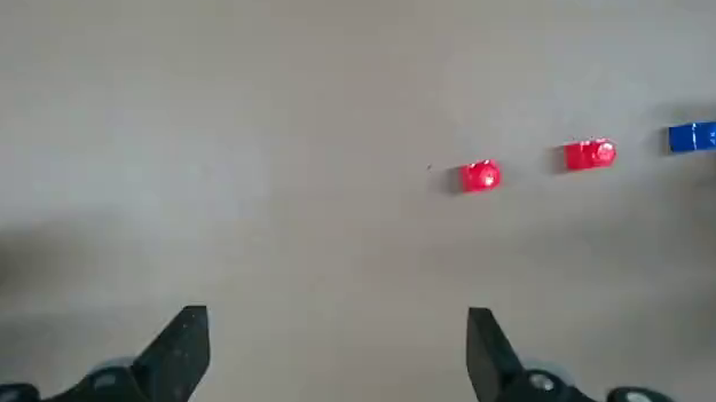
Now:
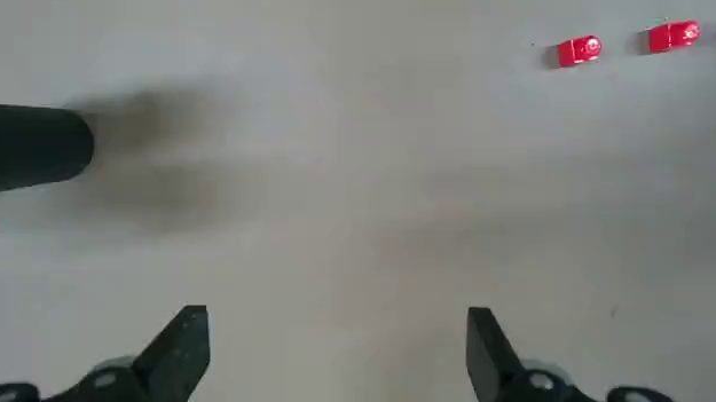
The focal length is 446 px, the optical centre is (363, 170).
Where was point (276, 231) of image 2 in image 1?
hidden
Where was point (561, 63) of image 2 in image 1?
[463, 187]
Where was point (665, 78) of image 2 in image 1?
[584, 199]
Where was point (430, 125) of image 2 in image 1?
[312, 263]
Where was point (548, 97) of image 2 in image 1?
[449, 226]
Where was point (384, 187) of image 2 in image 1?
[259, 338]
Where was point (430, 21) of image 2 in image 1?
[308, 144]
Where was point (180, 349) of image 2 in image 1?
on the gripper
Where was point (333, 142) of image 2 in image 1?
[199, 286]
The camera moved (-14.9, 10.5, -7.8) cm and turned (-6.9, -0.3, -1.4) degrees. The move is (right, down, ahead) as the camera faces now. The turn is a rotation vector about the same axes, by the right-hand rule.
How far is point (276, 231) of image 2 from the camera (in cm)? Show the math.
Match in image 1: hidden, so can't triangulate
Depth by eye ≈ 61.0 cm
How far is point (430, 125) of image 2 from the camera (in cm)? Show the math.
Match in image 1: (312, 263)
Lens distortion: small
Without the rotation = (312, 263) rotated by (6.9, 0.3, 1.4) degrees = (314, 207)
Parallax in x = 314 − 430 = -116 px
Pixels from centre = 314 − 363 = -49 px
Depth = (focal length × move right − pixels from centre × move ahead) / parallax = (446 × (-14.9) − (-49) × (-7.8)) / (-116) = (-6645.4 − 382.2) / (-116) = -7027.6 / (-116) = 60.6 cm
